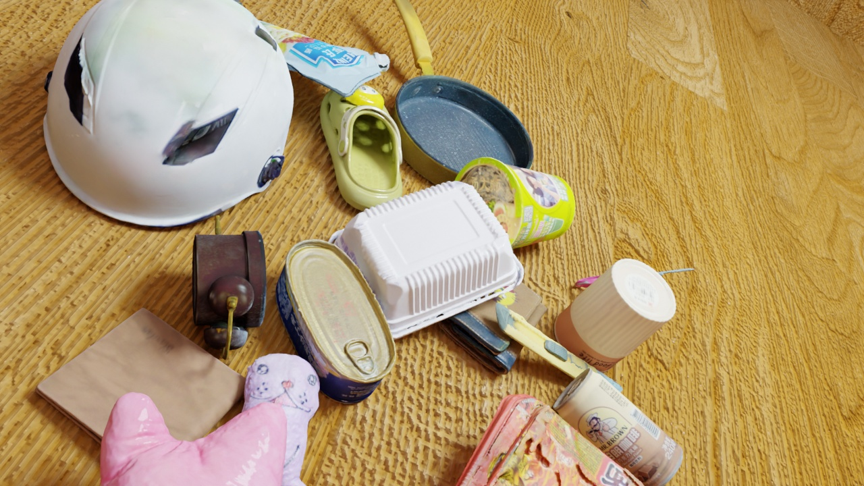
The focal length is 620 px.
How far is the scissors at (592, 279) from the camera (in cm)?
73.4
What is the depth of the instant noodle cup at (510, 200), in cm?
72.3
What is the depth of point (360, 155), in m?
0.669
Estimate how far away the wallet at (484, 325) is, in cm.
65.1
